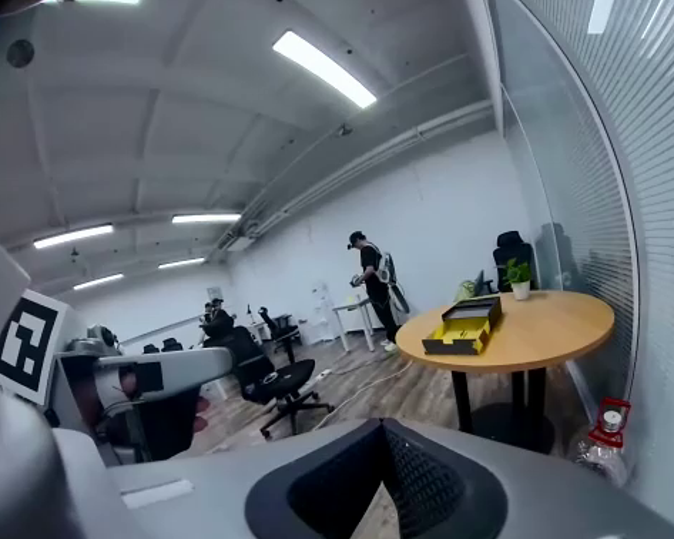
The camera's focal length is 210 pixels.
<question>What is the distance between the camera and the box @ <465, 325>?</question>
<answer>74.0 cm</answer>
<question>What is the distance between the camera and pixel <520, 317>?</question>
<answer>66.8 cm</answer>
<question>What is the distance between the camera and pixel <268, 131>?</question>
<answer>341.5 cm</answer>
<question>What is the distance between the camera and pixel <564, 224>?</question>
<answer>89.8 cm</answer>
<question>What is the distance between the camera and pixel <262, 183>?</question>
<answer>434.3 cm</answer>
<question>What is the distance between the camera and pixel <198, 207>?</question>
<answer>466.0 cm</answer>
